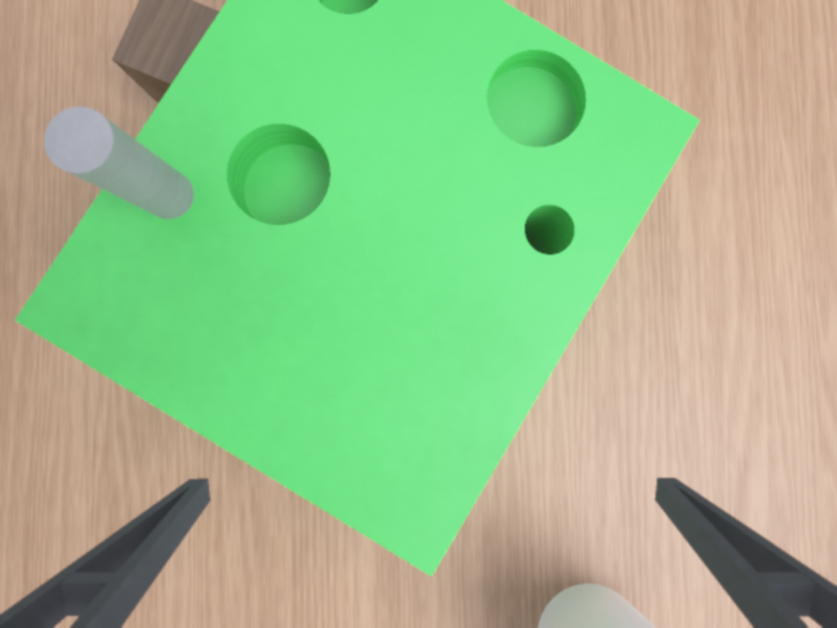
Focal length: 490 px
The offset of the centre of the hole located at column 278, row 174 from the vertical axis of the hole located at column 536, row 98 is 3 inches.
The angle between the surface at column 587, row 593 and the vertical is 6 deg.
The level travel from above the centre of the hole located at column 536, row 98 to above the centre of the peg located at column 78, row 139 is 5 inches.
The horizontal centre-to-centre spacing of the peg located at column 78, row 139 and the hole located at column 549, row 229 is 4 inches.
